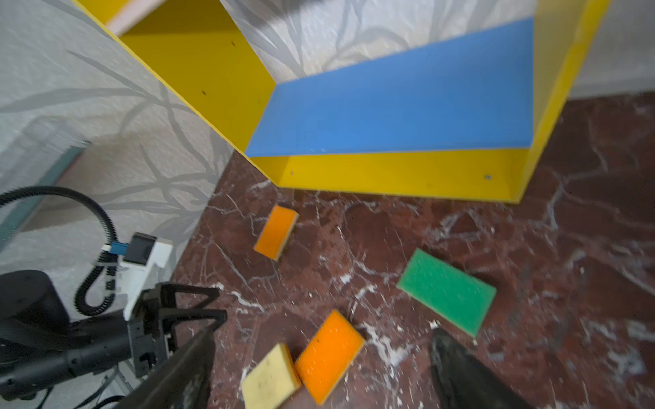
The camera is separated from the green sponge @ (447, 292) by 0.338 m.
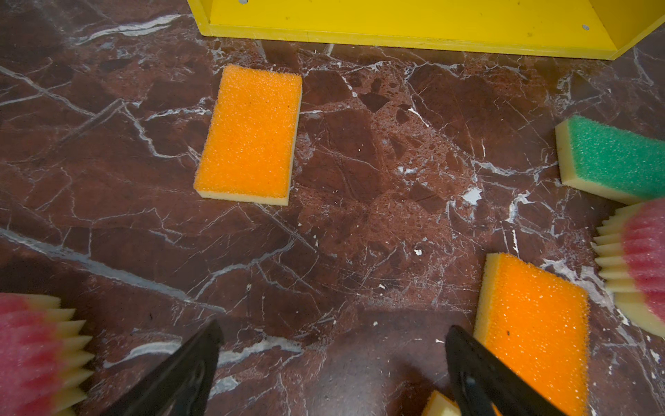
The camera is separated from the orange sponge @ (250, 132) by 0.192 m.
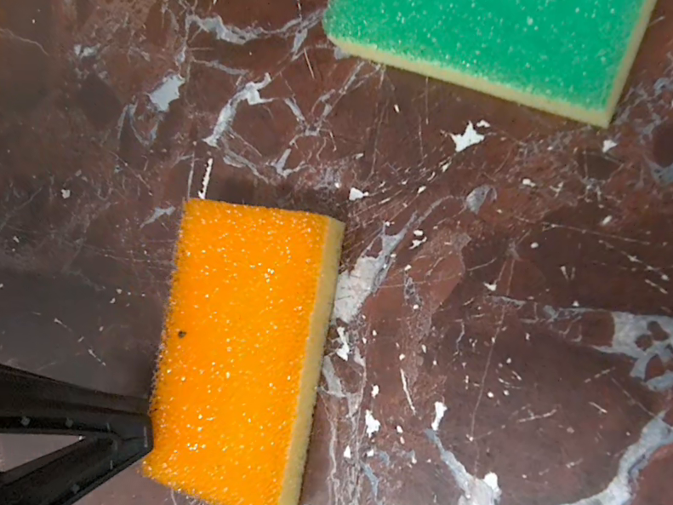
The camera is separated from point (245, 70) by 0.280 m.
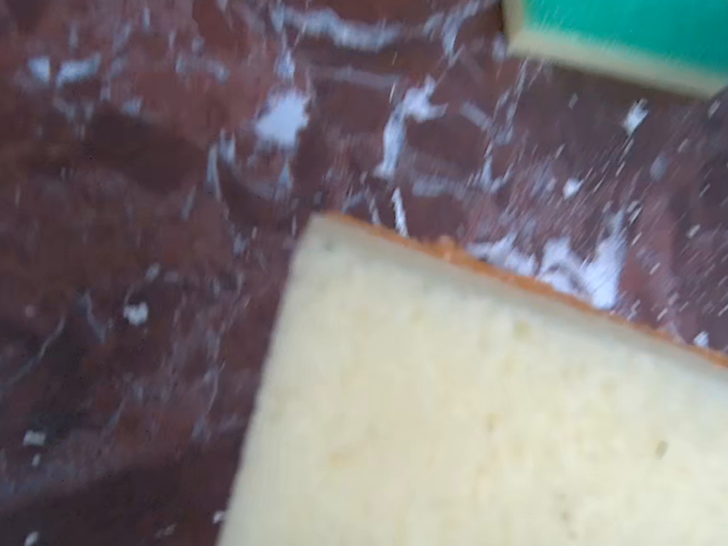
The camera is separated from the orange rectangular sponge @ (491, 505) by 0.051 m.
